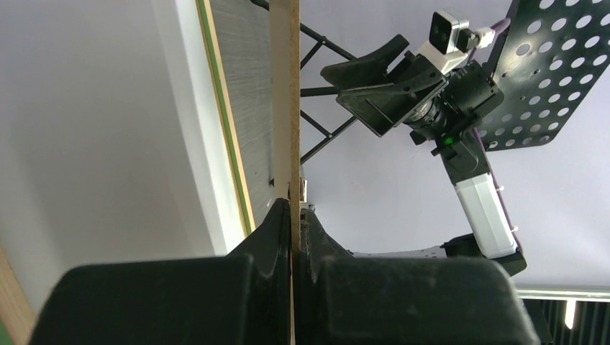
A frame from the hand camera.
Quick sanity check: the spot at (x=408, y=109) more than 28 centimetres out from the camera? Yes
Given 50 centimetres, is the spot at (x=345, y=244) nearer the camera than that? No
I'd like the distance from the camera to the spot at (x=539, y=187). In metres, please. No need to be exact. 0.84 metres
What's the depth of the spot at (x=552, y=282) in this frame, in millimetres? 918 millimetres
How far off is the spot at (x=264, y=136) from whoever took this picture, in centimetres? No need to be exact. 63 centimetres
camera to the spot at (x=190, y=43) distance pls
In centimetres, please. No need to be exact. 40 centimetres
